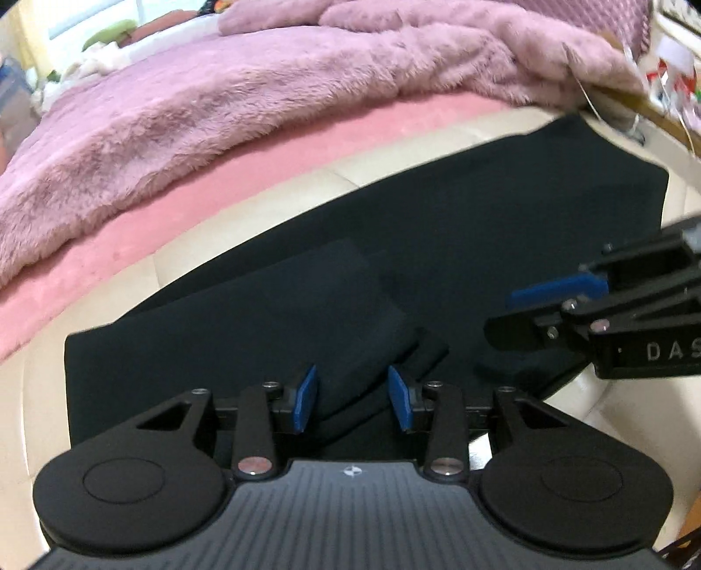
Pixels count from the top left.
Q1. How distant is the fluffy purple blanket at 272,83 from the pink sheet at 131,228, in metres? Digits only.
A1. 0.250

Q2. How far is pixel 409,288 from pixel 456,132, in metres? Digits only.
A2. 0.293

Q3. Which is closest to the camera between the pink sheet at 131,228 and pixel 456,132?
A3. pink sheet at 131,228

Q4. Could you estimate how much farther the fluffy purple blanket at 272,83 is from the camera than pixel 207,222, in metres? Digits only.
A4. 0.049

